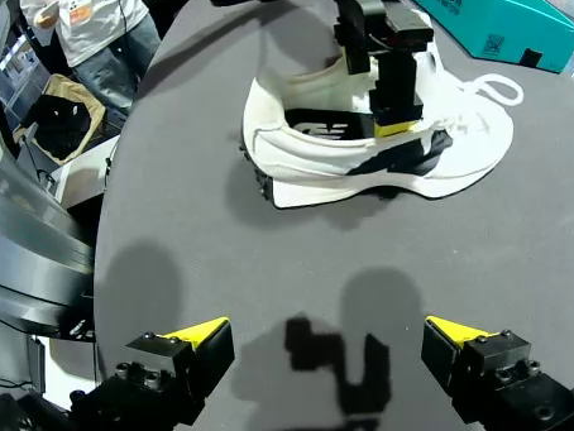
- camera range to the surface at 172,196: 11.8 in.
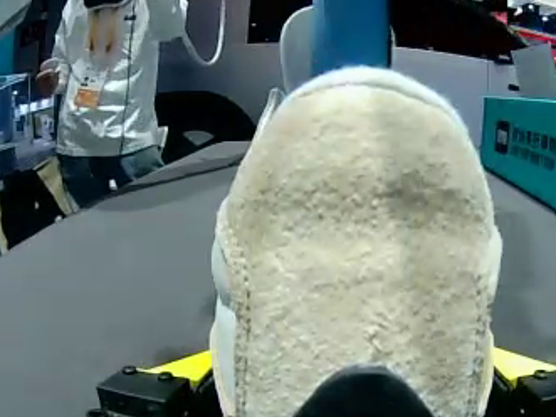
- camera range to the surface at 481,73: 85.2 in.
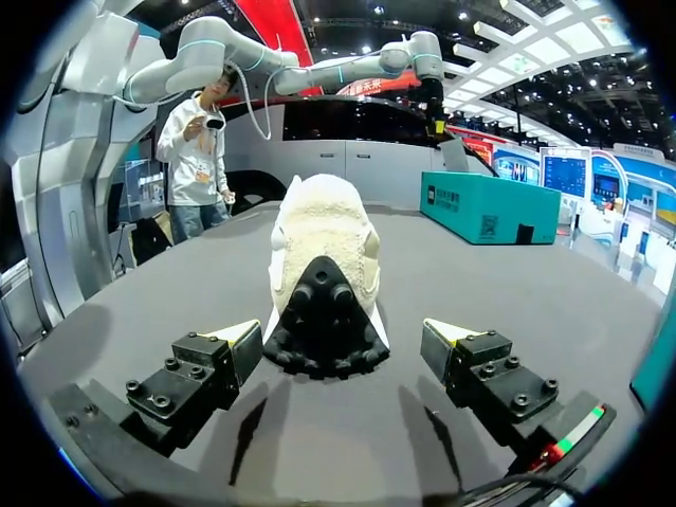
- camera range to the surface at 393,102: 84.9 in.
